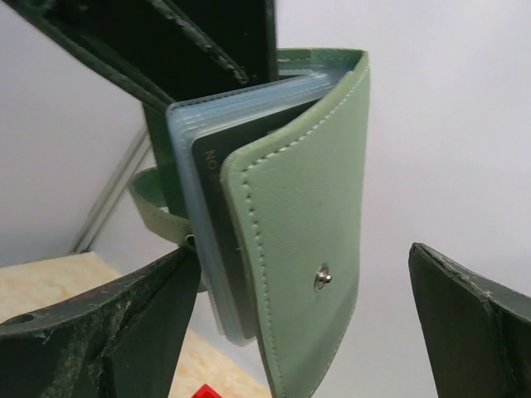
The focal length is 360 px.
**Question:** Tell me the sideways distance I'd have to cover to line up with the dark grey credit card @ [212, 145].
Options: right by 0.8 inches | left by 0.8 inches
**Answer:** left by 0.8 inches

